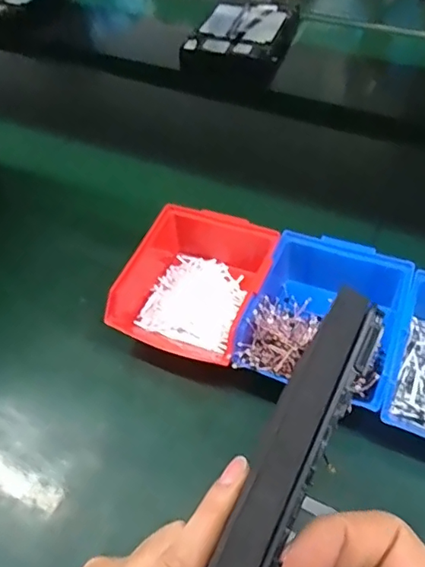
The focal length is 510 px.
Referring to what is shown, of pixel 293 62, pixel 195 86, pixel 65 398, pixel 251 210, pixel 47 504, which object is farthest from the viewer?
pixel 293 62

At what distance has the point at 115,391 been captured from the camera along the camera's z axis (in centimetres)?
45.9

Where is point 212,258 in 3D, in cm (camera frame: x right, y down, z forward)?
(0.1, -2.7, 54.0)

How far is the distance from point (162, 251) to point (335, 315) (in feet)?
1.16

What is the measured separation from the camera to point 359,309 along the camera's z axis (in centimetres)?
16.7

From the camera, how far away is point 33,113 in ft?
3.79

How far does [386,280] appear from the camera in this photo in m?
0.46

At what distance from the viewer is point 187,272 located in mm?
520

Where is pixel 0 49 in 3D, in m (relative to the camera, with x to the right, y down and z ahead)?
(-0.413, -0.458, 0.999)

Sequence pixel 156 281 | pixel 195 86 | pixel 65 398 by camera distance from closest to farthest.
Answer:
pixel 65 398
pixel 156 281
pixel 195 86

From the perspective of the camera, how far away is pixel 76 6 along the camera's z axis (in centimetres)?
112.9

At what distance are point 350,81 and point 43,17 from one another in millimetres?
640

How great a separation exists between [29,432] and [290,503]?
0.33m

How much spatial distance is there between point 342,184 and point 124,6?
79.5cm

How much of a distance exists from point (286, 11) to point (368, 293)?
64.6 cm

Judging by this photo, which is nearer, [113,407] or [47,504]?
[47,504]

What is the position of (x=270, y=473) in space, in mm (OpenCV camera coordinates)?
(17, 54, 151)

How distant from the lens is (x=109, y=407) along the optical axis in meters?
0.45

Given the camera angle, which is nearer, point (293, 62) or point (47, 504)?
point (47, 504)

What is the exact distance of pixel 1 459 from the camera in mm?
418

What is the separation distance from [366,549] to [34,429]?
0.33 metres

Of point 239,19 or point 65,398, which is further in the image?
point 239,19

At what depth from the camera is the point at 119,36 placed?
58.00 inches
